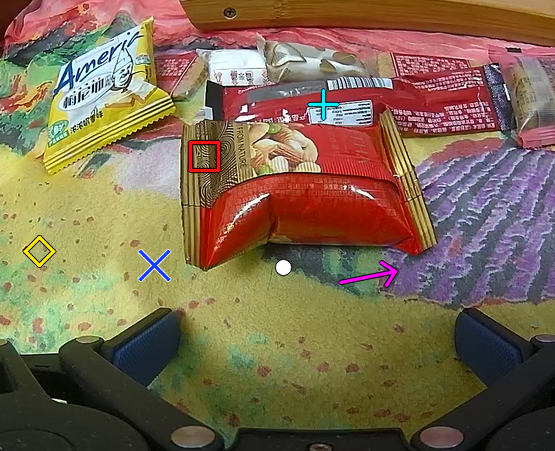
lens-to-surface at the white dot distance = 6.3 inches
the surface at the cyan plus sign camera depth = 7.0 inches
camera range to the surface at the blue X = 6.5 inches
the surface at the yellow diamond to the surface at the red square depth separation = 0.9 inches
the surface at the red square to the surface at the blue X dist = 1.9 inches
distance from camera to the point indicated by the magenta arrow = 6.2 inches
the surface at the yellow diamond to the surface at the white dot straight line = 4.4 inches
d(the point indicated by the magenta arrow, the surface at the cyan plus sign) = 3.1 inches
